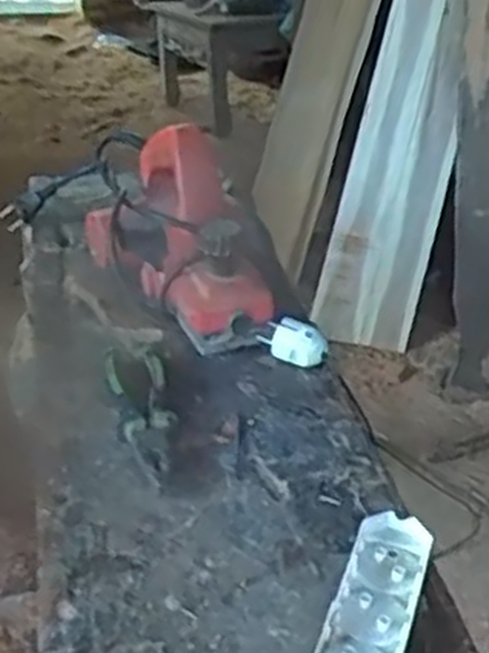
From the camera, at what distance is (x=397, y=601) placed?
56.9 cm

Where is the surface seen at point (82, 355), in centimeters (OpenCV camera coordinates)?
(-14.6, 2.6, 82.8)

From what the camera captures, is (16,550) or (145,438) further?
(16,550)

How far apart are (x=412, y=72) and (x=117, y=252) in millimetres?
894

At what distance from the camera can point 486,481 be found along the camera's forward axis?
1408 mm

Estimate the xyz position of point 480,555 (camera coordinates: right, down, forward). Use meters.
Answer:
(0.326, 0.316, 1.259)

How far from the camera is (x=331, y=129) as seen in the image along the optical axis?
1.720 m

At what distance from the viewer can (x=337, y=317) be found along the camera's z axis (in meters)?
1.697

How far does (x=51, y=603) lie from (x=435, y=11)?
1.293 meters

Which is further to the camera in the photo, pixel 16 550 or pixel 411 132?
pixel 411 132

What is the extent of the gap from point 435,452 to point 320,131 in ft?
2.120

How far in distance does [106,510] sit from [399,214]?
110.0 centimetres

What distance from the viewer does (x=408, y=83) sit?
1.573 m

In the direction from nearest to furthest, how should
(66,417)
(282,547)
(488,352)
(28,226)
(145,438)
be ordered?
(282,547)
(145,438)
(66,417)
(28,226)
(488,352)

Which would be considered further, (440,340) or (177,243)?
(440,340)

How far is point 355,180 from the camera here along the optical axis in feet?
5.367

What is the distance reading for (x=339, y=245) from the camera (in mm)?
1670

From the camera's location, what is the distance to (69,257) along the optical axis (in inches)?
38.54

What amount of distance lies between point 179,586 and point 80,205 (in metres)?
0.616

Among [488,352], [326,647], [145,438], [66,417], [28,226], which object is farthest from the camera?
[488,352]

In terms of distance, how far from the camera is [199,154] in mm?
839

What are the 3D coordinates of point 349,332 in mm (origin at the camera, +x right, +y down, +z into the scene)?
(197, 11, 1697)

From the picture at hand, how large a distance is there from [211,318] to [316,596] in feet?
0.961
